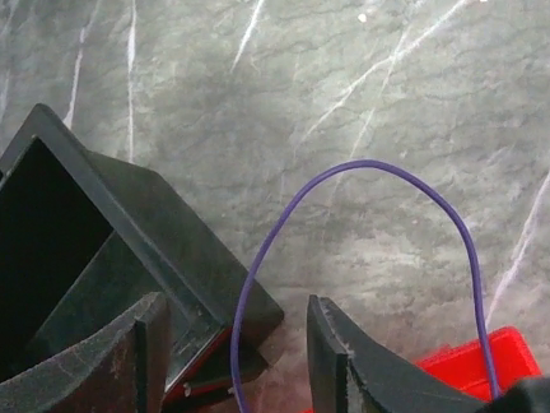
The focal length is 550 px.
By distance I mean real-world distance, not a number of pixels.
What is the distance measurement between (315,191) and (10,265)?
0.14 m

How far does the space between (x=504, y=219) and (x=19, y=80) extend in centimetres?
28.4

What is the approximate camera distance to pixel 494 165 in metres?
0.22

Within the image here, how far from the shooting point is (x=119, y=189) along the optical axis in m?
0.20

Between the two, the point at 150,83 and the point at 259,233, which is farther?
the point at 150,83

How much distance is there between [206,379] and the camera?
0.18 metres

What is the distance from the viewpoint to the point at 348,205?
238 mm

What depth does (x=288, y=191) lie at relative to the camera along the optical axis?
25.1 centimetres

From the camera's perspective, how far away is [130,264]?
0.918 feet

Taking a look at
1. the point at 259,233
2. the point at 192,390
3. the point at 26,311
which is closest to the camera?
the point at 192,390

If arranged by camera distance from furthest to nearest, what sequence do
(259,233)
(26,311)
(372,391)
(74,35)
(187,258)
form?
(74,35)
(26,311)
(259,233)
(187,258)
(372,391)

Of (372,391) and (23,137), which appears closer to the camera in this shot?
(372,391)

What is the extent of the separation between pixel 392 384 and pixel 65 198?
0.20 metres

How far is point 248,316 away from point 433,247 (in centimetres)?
7.8

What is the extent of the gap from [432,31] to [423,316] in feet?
0.38

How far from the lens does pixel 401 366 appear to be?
0.297 ft

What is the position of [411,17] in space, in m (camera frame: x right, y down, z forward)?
(0.057, -0.079, 0.238)

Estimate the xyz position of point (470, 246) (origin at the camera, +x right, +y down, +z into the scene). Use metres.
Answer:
(0.075, 0.016, 0.214)

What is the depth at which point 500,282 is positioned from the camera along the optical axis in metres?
0.21

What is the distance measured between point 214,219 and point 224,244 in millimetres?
13

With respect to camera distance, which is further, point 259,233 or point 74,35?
point 74,35

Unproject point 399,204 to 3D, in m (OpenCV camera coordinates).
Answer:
(0.051, 0.000, 0.229)

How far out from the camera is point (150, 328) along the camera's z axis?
11.8cm
